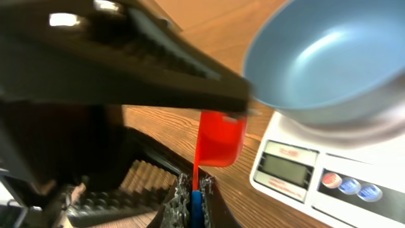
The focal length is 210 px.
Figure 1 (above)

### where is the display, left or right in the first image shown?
Right.

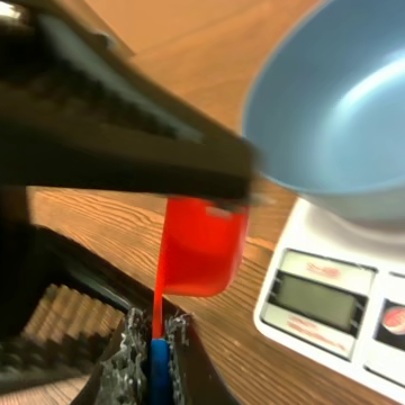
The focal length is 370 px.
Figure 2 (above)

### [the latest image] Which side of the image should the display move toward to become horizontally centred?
Left.

